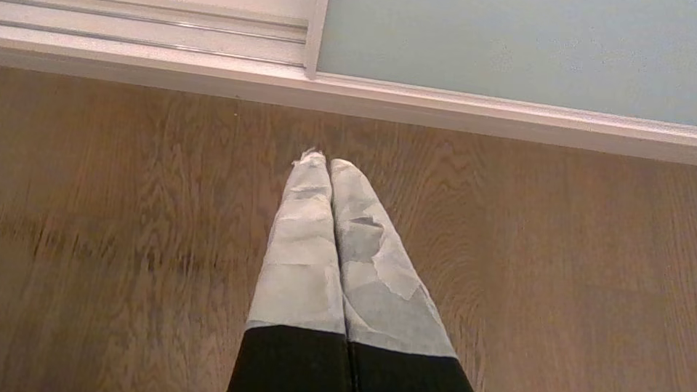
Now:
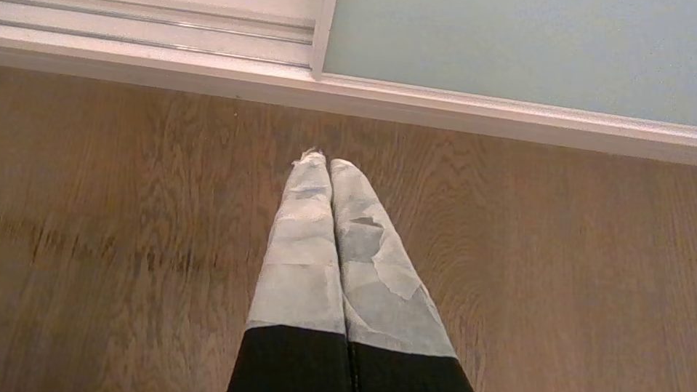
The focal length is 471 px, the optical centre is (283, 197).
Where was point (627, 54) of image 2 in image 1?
[627, 54]
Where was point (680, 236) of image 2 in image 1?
[681, 236]
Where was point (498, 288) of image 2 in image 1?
[498, 288]
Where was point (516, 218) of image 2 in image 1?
[516, 218]
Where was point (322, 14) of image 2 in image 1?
[314, 14]
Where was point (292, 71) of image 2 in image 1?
[290, 71]
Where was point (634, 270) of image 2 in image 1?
[634, 270]
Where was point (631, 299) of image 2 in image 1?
[631, 299]
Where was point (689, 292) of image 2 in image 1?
[689, 292]
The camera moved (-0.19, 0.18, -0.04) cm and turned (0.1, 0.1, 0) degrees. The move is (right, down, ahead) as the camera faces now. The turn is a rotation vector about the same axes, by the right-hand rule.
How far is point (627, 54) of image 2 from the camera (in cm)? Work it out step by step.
Same point in image 1: (627, 54)
Lens distortion: small
With the camera's turn undone = (627, 54) rotated by (-0.1, -0.1, 0) degrees = (626, 55)
Shift in x = 626 − 627 = -1 px, too small to triangulate
Depth ≈ 54.7 cm
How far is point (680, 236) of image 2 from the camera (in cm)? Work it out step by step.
Same point in image 1: (681, 236)
Lens distortion: small
With the camera's turn undone = (681, 236) rotated by (-0.1, -0.1, 0) degrees = (680, 237)
Shift in y = 237 − 236 = 1 px, too small to triangulate
Depth ≈ 70.1 cm
